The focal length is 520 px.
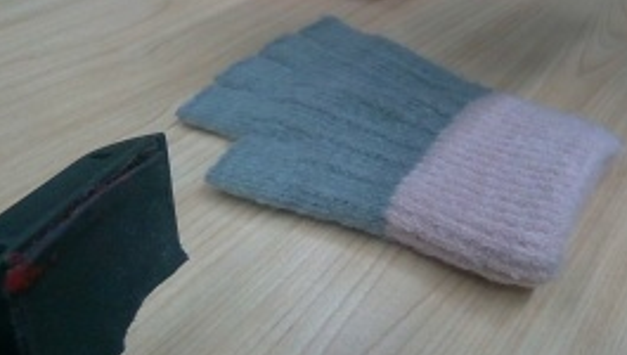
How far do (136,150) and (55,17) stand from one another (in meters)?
0.26

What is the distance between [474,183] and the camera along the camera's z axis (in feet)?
0.51

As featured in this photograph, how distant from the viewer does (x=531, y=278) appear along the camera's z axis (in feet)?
0.45

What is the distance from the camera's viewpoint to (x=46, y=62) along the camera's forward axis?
0.27 metres

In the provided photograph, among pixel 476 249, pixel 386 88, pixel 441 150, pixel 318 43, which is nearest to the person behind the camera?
pixel 476 249

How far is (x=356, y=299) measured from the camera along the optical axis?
15.0 cm

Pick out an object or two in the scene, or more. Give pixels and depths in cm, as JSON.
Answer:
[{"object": "table", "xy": [301, 325], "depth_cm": 14.5}]

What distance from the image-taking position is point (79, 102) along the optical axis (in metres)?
0.23

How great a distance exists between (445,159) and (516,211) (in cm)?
3.0

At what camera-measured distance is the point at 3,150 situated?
0.21 meters

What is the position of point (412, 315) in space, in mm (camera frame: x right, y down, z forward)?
(28, 38, 144)

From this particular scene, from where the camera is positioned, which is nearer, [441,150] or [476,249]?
[476,249]

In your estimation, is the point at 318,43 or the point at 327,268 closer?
the point at 327,268

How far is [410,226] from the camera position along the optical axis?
155 millimetres

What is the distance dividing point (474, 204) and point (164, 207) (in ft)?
0.31

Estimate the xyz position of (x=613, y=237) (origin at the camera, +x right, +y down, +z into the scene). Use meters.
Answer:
(0.097, 0.020, 0.157)

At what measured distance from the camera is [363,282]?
0.504 feet
